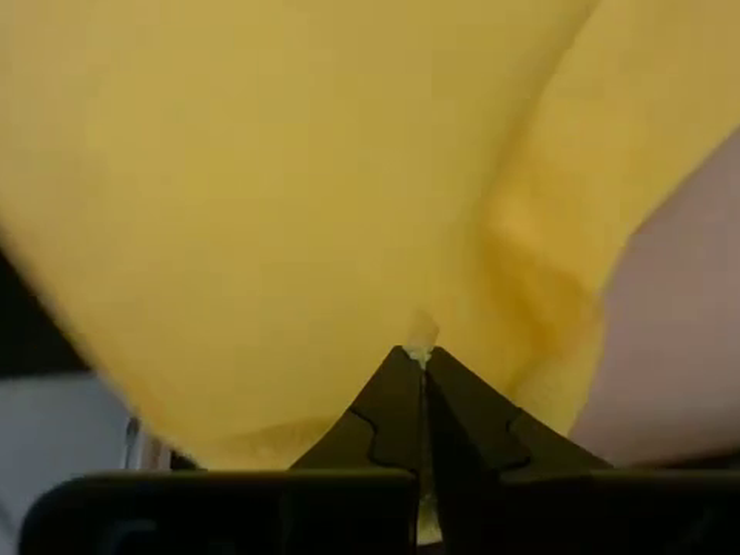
I need to know: is the spot at pixel 400,74 over 30 cm from the camera?

nope

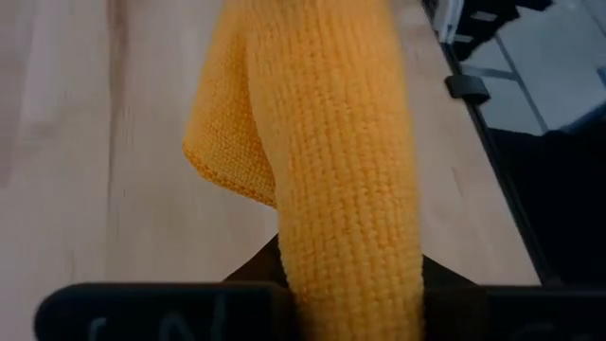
I need to know: is the spot at pixel 133,26 over 50 cm from the camera?

nope

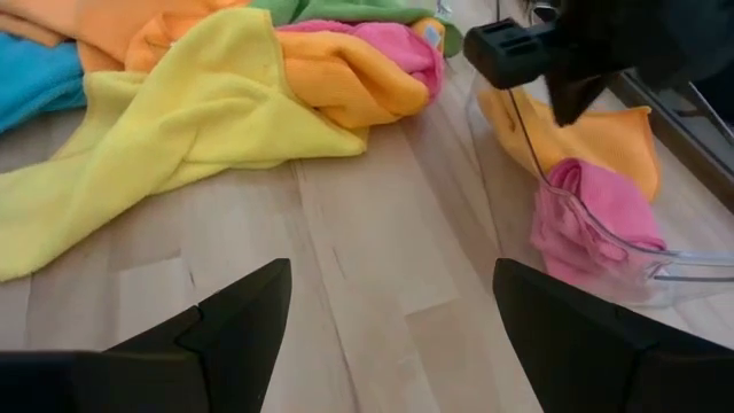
I need to know: is the spot at pixel 117,278 over 60 cm from the camera?

nope

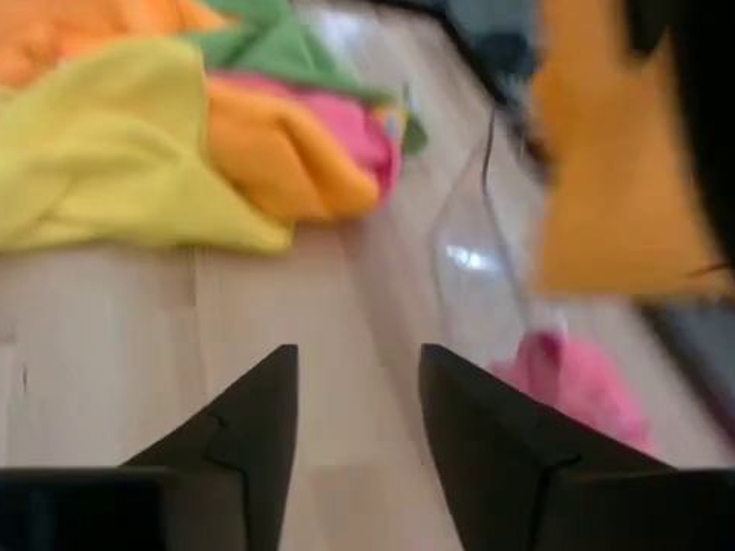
I need to know: is the spot at pixel 184,309 over 40 cm from the camera?

nope

